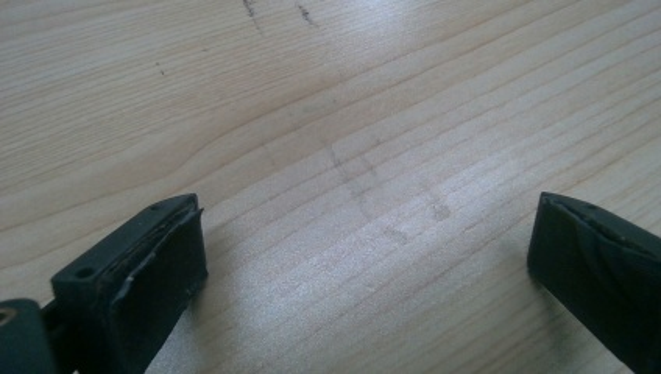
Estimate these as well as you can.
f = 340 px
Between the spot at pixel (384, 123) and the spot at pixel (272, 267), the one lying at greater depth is the spot at pixel (384, 123).
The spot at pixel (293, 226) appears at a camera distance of 103 mm.
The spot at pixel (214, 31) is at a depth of 141 mm.
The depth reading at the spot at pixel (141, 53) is 136 mm.
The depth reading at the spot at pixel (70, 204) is 107 mm.
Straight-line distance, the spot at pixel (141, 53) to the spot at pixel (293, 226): 99 mm.
